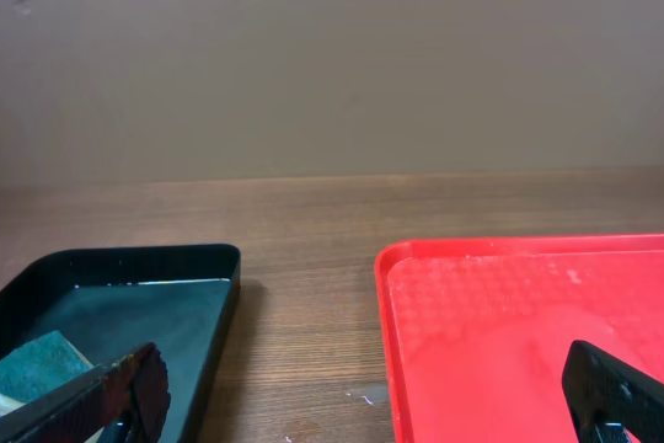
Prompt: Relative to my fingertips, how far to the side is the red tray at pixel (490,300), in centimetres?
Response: 11.3 right

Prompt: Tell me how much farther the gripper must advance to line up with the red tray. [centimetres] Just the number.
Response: 22.5

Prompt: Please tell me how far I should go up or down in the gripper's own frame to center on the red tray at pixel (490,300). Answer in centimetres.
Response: 15.2 down

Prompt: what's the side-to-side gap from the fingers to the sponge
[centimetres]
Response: 21.5 left

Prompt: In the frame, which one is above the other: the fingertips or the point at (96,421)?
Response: the fingertips

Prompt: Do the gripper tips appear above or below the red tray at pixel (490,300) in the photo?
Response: below

